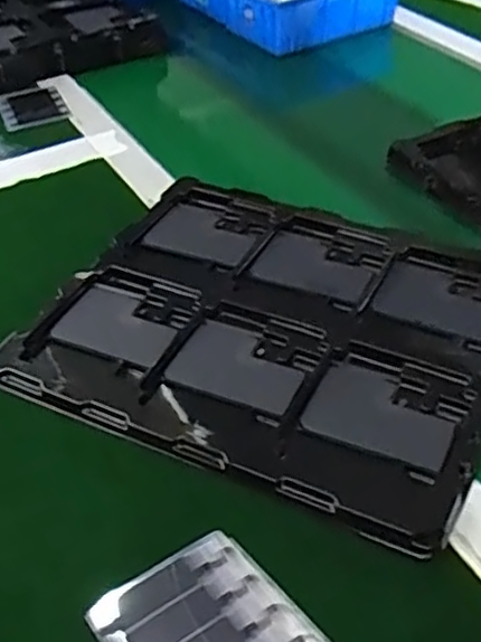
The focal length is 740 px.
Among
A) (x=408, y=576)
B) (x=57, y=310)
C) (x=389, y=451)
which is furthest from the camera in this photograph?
(x=57, y=310)

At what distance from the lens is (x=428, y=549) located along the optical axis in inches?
15.92

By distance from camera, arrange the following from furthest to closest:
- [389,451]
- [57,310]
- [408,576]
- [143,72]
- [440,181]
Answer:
[143,72] > [440,181] > [57,310] > [389,451] > [408,576]

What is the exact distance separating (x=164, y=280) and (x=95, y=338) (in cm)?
7.7

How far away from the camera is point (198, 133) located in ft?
3.313

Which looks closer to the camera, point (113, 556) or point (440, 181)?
point (113, 556)

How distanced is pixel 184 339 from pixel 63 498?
5.98 inches

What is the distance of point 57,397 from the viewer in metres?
0.487

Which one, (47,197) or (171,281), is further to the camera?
(47,197)

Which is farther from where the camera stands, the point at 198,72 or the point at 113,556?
the point at 198,72

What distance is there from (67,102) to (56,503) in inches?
22.31

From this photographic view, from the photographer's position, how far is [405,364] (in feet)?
1.696

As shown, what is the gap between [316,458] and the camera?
17.98 inches

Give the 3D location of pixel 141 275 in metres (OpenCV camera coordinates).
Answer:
(-0.078, -0.035, 0.583)

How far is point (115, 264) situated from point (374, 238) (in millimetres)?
213

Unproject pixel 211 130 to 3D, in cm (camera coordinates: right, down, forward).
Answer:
(-3.9, -25.2, 100.8)

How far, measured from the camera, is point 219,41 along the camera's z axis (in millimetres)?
969

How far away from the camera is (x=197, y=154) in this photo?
1.023 metres

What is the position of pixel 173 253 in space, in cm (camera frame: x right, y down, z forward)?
(-5.5, -5.5, 61.1)

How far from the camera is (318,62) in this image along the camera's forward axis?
988 millimetres

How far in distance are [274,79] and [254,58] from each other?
0.123 feet

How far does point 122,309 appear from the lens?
0.558m

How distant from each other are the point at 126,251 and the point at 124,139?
20.9cm
